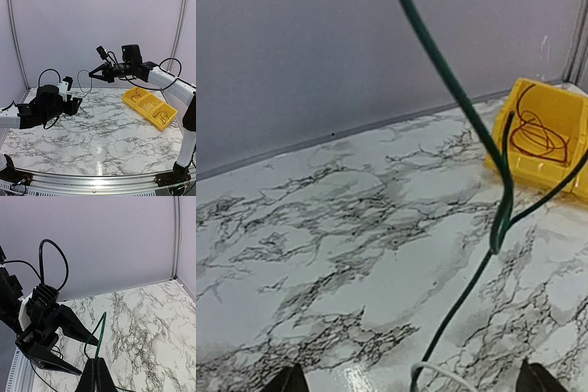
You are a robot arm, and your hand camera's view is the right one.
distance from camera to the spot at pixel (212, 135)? Its depth is about 521 mm.
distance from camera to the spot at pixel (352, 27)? Its depth is about 516 mm.
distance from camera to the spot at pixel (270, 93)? Its depth is about 524 mm.
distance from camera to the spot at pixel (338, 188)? Its depth is about 510 mm.
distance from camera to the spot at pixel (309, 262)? Its depth is about 423 mm.
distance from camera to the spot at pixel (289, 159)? Its depth is about 550 mm.
